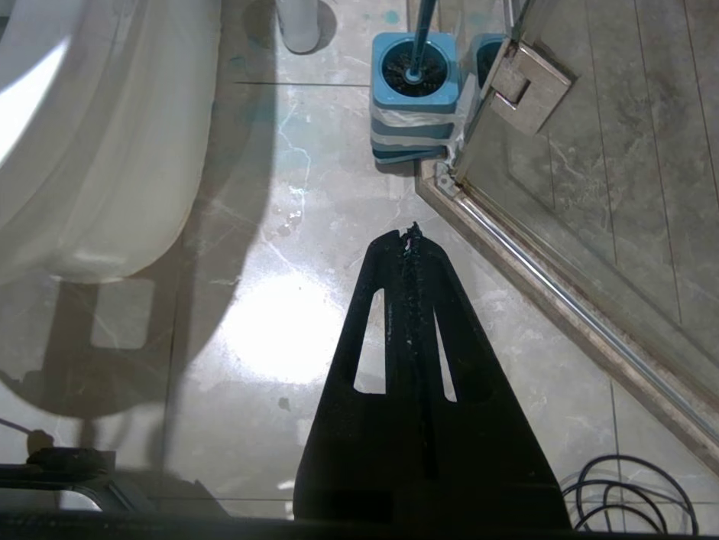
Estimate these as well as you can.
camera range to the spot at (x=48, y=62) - 0.294 meters.
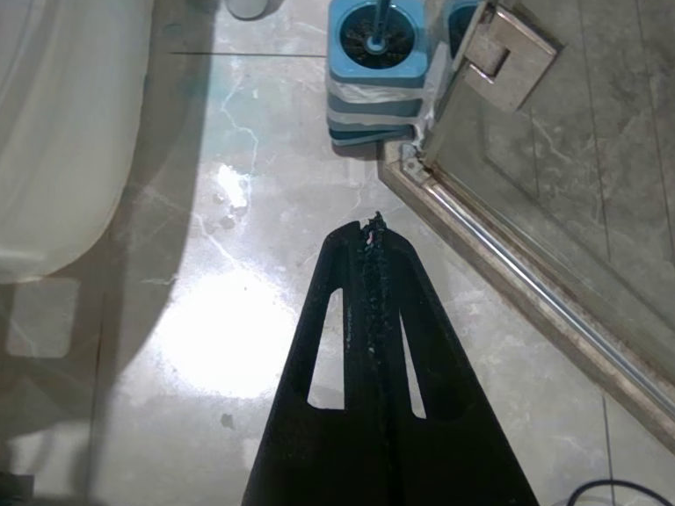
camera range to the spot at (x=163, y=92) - 0.746 meters.
